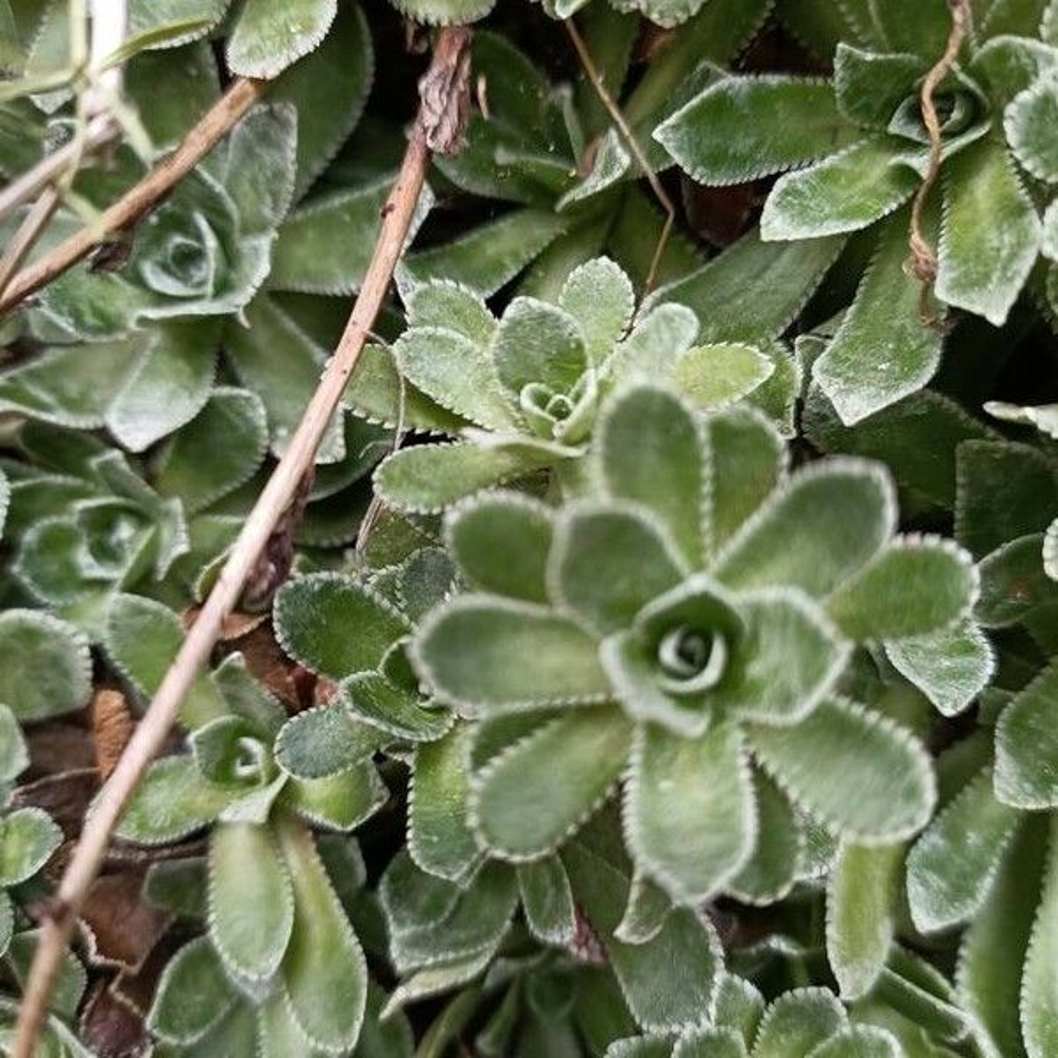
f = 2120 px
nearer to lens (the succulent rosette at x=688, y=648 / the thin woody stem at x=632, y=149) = succulent rosette
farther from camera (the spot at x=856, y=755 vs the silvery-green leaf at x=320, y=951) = silvery-green leaf at x=320, y=951
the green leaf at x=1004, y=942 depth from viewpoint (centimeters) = 22.9
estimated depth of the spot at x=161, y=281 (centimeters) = 25.3
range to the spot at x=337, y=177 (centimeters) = 26.2
